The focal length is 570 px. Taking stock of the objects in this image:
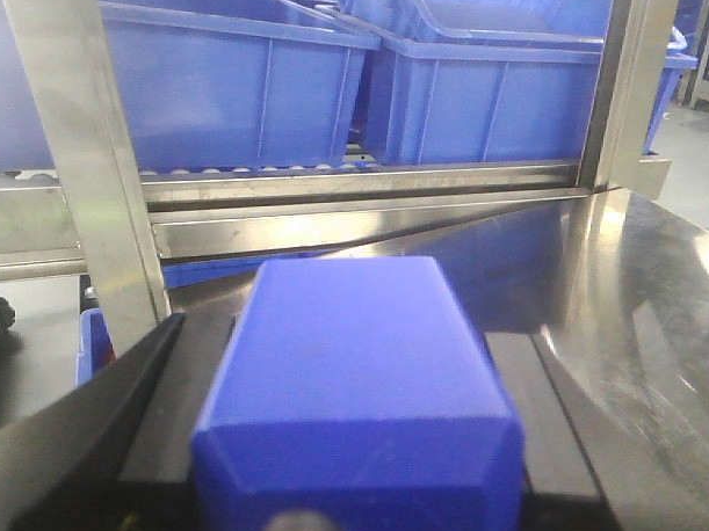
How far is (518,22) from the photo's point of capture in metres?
0.918

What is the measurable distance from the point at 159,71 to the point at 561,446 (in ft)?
1.971

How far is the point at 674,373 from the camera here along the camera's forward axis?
48.6 centimetres

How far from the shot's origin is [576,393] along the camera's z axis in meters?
0.094

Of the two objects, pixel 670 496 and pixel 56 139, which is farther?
pixel 56 139

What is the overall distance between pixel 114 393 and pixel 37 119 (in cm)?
55.0

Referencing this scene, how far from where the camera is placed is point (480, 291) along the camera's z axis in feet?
1.918

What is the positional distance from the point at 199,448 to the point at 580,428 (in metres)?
0.054

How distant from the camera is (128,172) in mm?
512

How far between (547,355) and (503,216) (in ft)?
2.112

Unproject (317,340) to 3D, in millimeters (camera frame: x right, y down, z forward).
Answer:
(-6, 12, 92)

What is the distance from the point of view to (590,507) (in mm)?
72

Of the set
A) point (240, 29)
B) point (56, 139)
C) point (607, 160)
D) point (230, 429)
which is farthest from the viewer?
point (607, 160)

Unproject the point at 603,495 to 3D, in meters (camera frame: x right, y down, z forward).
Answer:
(0.031, 0.028, 0.073)

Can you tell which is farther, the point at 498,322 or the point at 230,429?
the point at 498,322

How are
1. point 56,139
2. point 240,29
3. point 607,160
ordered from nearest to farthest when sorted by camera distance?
point 56,139
point 240,29
point 607,160

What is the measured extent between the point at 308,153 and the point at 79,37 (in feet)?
1.056

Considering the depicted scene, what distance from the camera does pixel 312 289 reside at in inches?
4.46

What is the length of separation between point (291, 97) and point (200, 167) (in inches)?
5.33

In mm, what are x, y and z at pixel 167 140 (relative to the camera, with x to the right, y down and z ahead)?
(-206, -138, 630)

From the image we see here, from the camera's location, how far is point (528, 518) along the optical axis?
0.248 feet

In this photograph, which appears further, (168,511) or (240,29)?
(240,29)

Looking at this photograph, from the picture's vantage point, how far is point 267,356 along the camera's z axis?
0.086 meters
